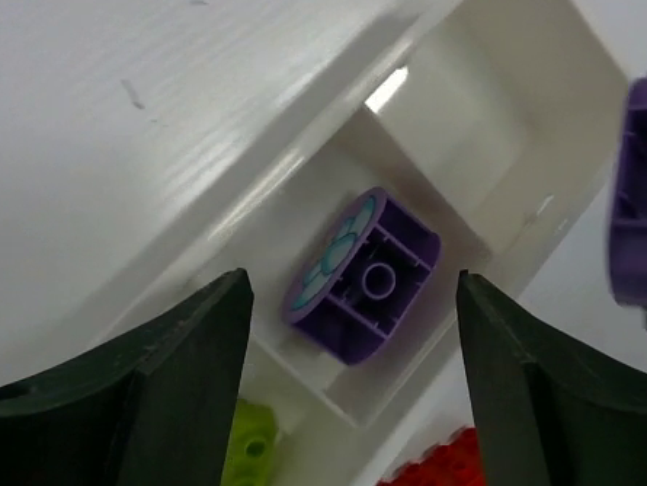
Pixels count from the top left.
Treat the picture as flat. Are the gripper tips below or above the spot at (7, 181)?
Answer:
below
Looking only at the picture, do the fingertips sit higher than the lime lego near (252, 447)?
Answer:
yep
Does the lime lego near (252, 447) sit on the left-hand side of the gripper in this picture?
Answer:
yep
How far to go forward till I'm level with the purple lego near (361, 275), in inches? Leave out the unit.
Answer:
1.3
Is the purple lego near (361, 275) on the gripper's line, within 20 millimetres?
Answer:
nope
